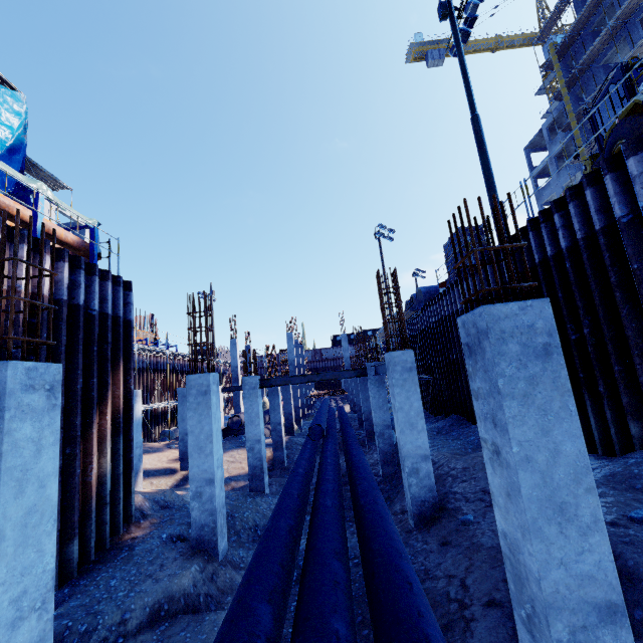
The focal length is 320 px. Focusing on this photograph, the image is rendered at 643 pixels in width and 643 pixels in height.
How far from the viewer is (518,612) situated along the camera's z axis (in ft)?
9.57

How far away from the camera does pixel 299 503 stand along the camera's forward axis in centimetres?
664

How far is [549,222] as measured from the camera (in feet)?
26.9

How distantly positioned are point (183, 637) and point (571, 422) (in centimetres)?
642

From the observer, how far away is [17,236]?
10.8ft

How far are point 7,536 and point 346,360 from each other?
1196 inches

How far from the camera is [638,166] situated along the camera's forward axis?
578cm

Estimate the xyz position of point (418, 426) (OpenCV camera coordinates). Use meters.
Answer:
(2.27, 2.45, 7.52)

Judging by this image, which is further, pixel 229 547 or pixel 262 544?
pixel 229 547

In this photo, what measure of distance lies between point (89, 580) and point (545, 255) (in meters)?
12.8

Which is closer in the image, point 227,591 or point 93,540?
point 227,591

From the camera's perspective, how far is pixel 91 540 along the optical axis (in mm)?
7312

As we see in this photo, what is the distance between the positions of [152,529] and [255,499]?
345 centimetres

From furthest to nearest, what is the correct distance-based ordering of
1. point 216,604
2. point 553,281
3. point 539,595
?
point 553,281 > point 216,604 > point 539,595

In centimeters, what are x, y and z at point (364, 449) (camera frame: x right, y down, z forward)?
(257, 771, 1936)

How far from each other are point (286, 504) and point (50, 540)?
4.01m

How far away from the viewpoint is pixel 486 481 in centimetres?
763

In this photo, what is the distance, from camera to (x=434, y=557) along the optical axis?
5.90 m

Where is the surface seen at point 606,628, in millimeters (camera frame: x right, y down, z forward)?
(2177, 2346, 2457)

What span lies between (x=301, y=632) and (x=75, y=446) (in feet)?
22.0

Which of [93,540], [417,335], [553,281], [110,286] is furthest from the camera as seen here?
[417,335]

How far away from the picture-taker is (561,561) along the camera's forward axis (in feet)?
8.36
